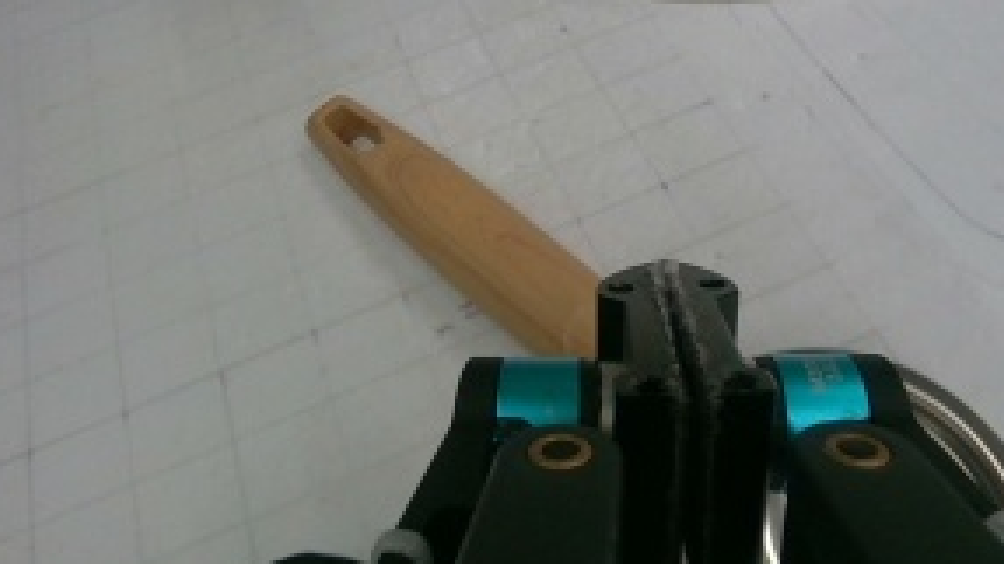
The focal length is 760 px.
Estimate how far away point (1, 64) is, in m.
0.253
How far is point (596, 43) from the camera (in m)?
0.220
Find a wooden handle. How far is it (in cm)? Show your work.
Position in the image: (481, 239)
Edge pixels: (430, 261), (489, 191)
Span in pixels = sqrt((489 - 430)^2 + (261 - 191)^2) = 92 px
Real span: about 2.1 cm
Depth = focal length * real span / span in pixels = 760 * 2.1 / 92 = 17.3 cm
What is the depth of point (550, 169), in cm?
19.9
